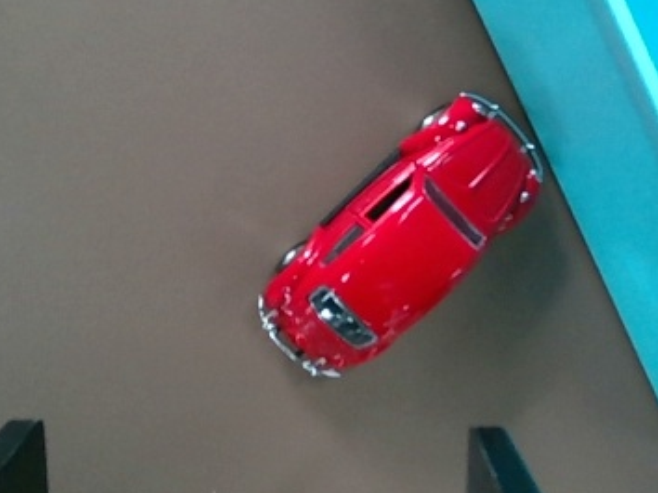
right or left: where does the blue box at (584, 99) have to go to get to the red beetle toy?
left
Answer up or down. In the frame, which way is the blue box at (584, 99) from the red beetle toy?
up
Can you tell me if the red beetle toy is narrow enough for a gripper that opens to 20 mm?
no
